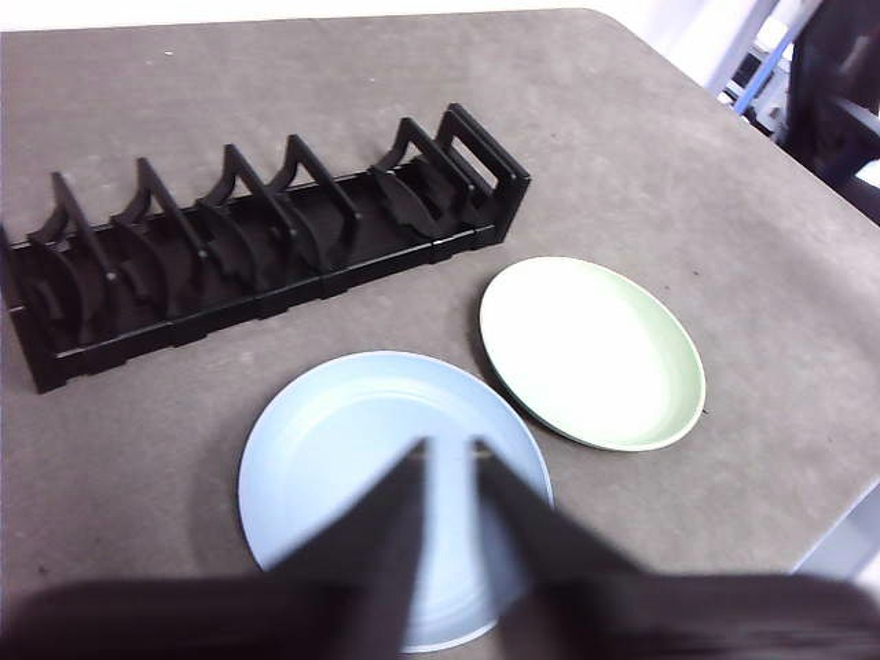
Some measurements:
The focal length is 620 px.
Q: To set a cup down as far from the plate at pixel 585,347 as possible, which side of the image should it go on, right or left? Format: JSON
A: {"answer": "left"}
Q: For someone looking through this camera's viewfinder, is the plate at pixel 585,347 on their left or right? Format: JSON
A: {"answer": "right"}
